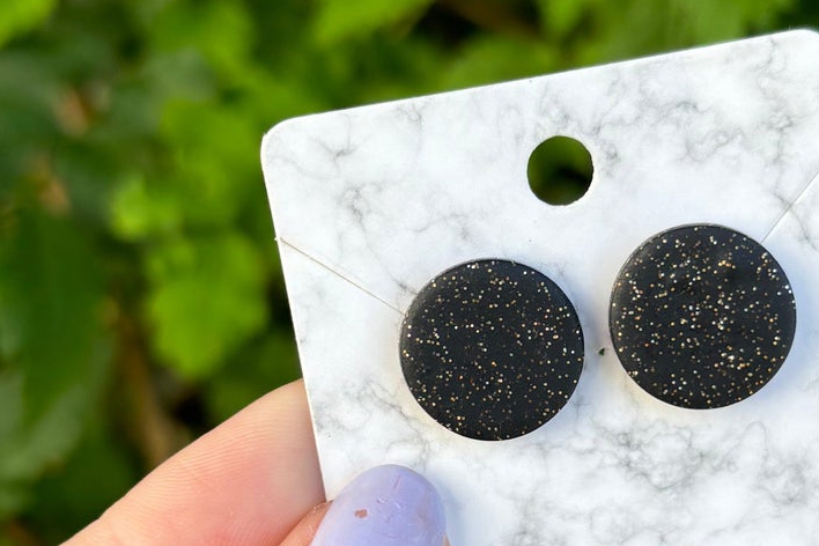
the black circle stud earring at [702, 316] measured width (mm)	15
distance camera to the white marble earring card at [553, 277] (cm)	15
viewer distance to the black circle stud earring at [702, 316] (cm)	14
